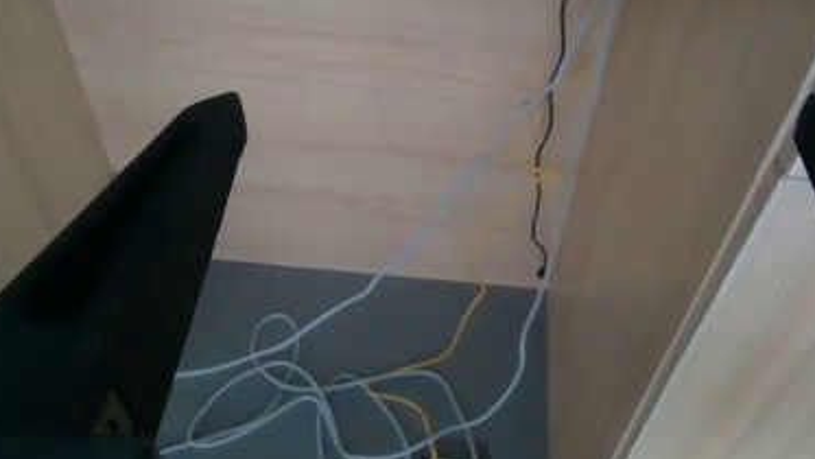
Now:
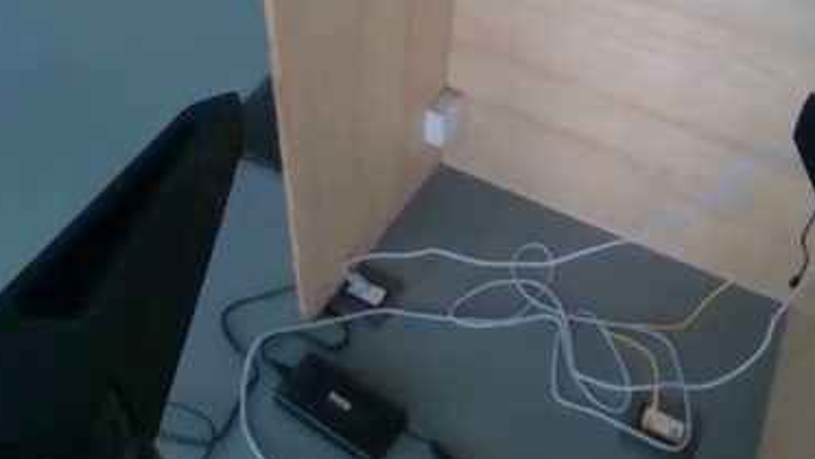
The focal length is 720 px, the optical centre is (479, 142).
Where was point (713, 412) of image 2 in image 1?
[496, 437]
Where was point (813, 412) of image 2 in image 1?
[578, 427]
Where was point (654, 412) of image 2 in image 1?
out of view
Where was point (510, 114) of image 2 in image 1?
hidden
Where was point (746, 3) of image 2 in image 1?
[396, 15]
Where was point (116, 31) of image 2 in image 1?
out of view
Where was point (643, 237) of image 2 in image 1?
[392, 267]
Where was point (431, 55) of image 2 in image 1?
[69, 153]
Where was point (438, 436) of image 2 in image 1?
out of view
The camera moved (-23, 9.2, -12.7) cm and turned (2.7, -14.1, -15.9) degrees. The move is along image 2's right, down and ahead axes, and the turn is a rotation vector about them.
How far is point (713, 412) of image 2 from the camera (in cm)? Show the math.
In image 1: (496, 437)
Lens distortion: small
Corrected for the turn = (496, 437) rotated by (-2.7, 14.1, 15.9) degrees = (586, 503)
Disparity in x = 586 - 713 = -127 px
Pixels from centre = 586 - 479 = 107 px
Depth = (focal length × move right - pixels from centre × move ahead) / disparity = (720 × (-23) - 107 × (-12.7)) / (-127) = (-16560 - (-1358.9)) / (-127) = -15201.1 / (-127) = 119.7 cm
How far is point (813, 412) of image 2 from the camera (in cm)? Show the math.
In image 1: (578, 427)
Lens distortion: small
Corrected for the turn = (578, 427) rotated by (-2.7, 14.1, 15.9) degrees = (674, 526)
Disparity in x = 674 - 813 = -139 px
Pixels from centre = 674 - 479 = 195 px
Depth = (focal length × move right - pixels from centre × move ahead) / disparity = (720 × (-23) - 195 × (-12.7)) / (-139) = (-16560 - (-2476.5)) / (-139) = -14083.5 / (-139) = 101.3 cm
